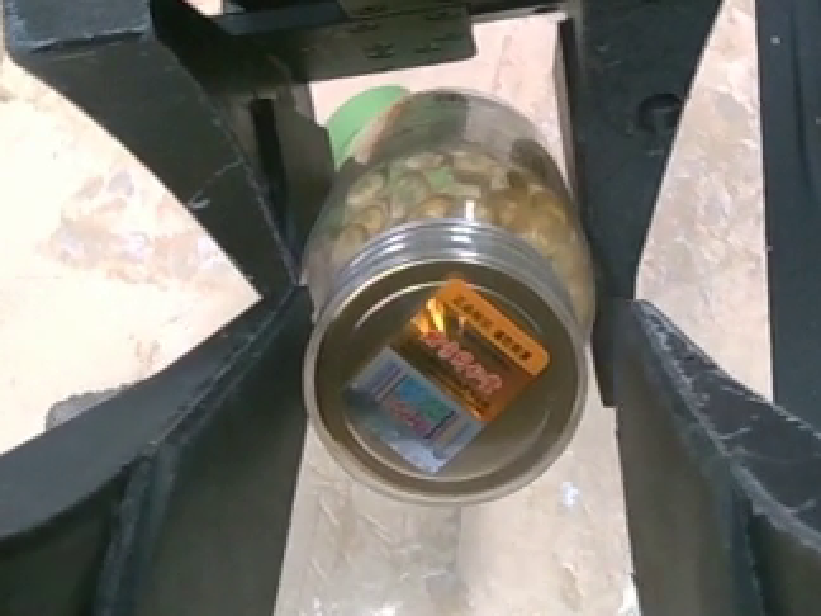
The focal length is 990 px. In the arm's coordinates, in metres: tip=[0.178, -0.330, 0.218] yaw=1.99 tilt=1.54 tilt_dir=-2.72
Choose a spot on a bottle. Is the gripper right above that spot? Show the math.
Bottle: at (447, 259)
Spot straight below the gripper: (463, 328)
Gap right in the picture ≈ 0.000 m
Gap up in the picture ≈ 0.000 m
Picture right, in the arm's axes = (cos(yaw), sin(yaw)) = (cos(1.99), sin(1.99)) = (-0.407, 0.913)
Picture up, in the arm's axes = (-sin(yaw), cos(yaw)) = (-0.913, -0.407)
Move = gap right × picture right + gap up × picture up = 0.000 × (-0.407, 0.913) + 0.000 × (-0.913, -0.407) = (0.000, 0.000) m
Target = tip + move = (0.178, -0.330) + (0.000, 0.000) = (0.178, -0.330) m
Distance to move = √(0.000² + 0.000²) = 0.000 m
Lined up (within 0.02 m)? 0.000 < 0.02, so yes
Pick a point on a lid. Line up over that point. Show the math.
Lid: at (470, 462)
Spot straight below the gripper: (463, 328)
Gap right in the picture ≈ 0.001 m
Gap up in the picture ≈ -0.018 m
Picture right, in the arm's axes = (cos(yaw), sin(yaw)) = (cos(1.99), sin(1.99)) = (-0.407, 0.913)
Picture up, in the arm's axes = (-sin(yaw), cos(yaw)) = (-0.913, -0.407)
Move = gap right × picture right + gap up × picture up = 0.001 × (-0.407, 0.913) + (-0.018) × (-0.913, -0.407) = (0.016, 0.008) m
Target = tip + move = (0.178, -0.330) + (0.016, 0.008) = (0.194, -0.322) m
Distance to move = √(0.016² + 0.008²) = 0.018 m
Lined up already (within 0.02 m)? 0.018 < 0.02, so yes
